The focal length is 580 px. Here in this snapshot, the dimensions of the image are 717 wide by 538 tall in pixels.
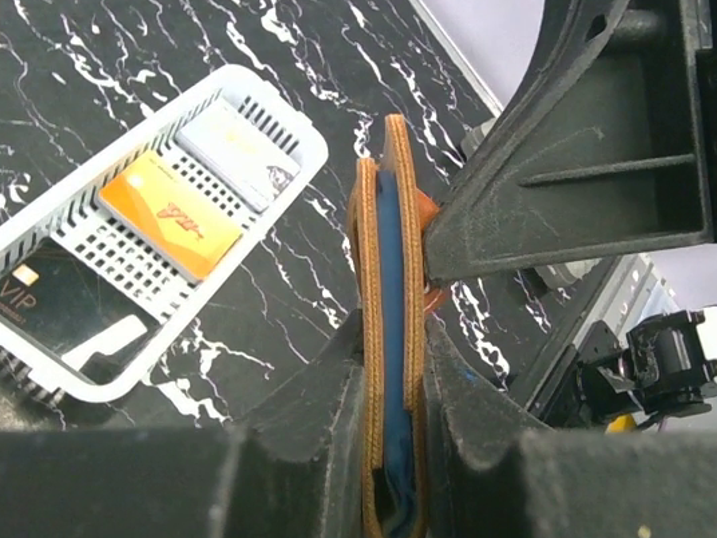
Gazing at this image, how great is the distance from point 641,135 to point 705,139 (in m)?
0.017

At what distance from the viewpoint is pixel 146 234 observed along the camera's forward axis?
38.9cm

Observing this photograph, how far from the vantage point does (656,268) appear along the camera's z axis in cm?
79.4

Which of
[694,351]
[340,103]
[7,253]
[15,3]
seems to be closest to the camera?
[7,253]

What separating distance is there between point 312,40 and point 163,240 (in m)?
0.299

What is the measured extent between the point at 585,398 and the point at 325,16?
483 millimetres

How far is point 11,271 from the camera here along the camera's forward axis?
0.342m

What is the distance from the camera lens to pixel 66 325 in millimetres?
346

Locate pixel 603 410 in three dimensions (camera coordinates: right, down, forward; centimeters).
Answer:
(24.6, 14.1, 56.4)

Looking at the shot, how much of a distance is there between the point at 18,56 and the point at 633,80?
1.345ft

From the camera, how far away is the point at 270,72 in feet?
1.758

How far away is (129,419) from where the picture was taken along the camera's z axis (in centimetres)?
35.5

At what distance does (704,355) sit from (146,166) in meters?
0.467

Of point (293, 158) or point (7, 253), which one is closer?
point (7, 253)

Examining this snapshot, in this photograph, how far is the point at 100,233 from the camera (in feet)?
1.270

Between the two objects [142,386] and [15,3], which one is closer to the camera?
[142,386]

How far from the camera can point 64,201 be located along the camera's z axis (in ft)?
1.137

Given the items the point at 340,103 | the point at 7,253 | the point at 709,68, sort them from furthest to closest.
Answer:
the point at 340,103, the point at 7,253, the point at 709,68

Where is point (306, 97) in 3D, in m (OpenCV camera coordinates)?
(-0.048, -0.164, 0.551)

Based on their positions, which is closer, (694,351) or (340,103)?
(694,351)

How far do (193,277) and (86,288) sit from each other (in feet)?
0.217

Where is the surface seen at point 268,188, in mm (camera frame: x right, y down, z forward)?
(-70, -64, 463)

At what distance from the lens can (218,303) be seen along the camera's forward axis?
16.40 inches
